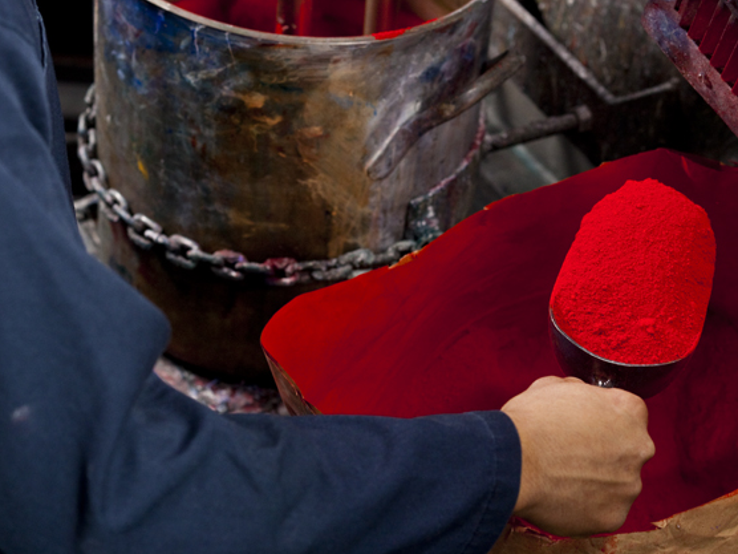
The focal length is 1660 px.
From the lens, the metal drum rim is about 1.35 m away.
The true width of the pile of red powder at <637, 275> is 0.11 m.
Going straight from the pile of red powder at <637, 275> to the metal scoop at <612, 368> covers 0.07 m.
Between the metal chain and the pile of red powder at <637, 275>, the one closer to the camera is the pile of red powder.
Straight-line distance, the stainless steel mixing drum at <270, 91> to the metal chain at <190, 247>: 0.19 m.
